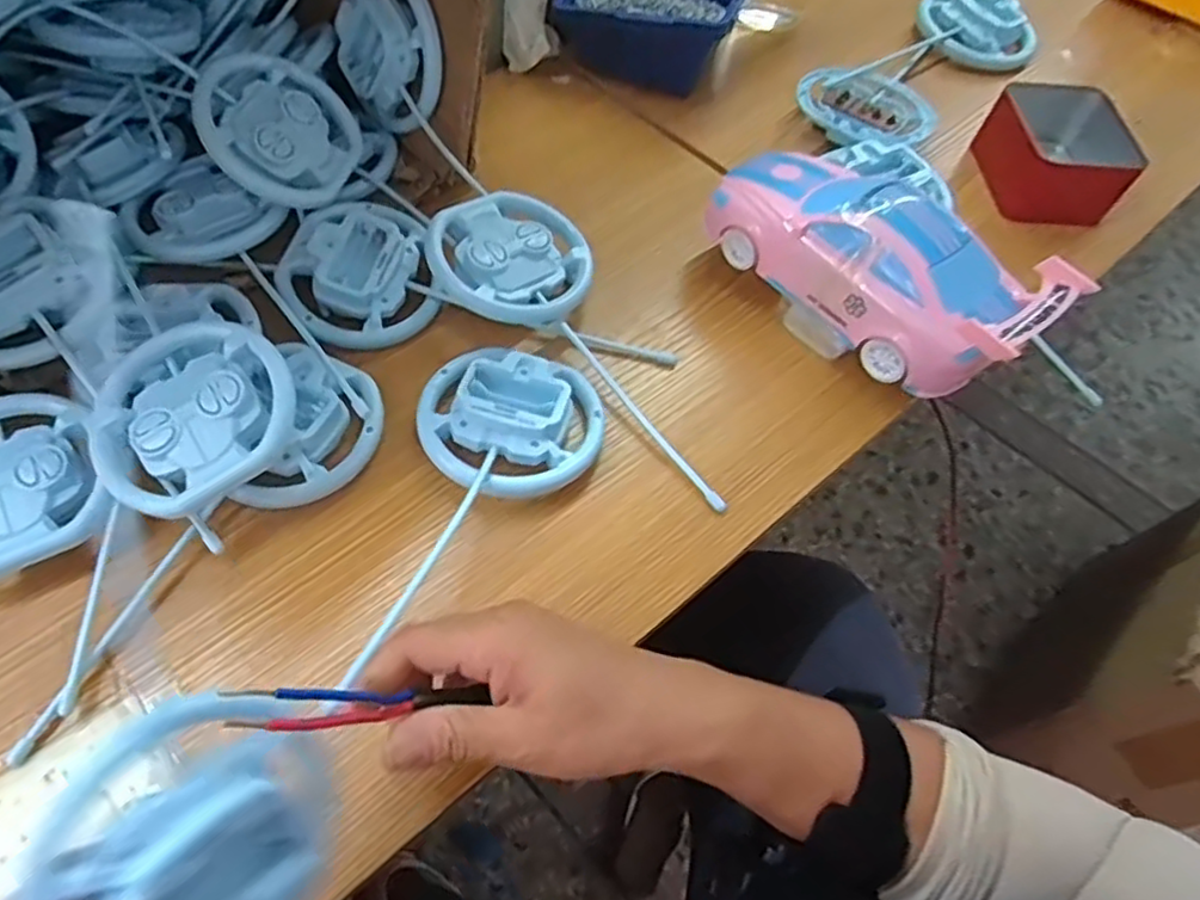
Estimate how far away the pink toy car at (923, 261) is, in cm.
45.3
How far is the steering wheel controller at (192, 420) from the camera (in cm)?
39.6
